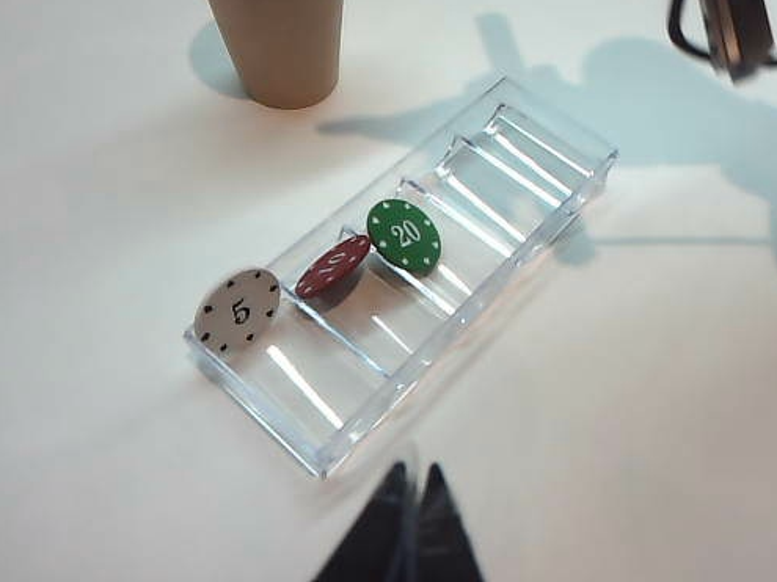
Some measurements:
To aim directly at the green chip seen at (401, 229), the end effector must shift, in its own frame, down.
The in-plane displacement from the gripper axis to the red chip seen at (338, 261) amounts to 55 millimeters to the left and 90 millimeters down.
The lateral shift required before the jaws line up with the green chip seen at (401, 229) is 30 millimeters to the left.
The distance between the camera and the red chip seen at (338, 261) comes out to 307 millimeters.
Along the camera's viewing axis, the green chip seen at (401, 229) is 326 millimeters out.
